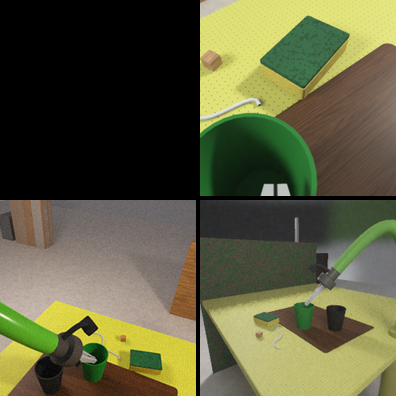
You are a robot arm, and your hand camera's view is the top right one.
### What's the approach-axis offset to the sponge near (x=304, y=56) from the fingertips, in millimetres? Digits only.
153

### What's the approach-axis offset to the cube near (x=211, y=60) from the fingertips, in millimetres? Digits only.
179

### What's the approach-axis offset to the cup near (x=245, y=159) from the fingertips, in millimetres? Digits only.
70

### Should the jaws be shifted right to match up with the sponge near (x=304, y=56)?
Yes.

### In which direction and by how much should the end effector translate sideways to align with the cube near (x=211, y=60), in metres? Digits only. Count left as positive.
0.085

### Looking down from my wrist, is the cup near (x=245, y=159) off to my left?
Yes.

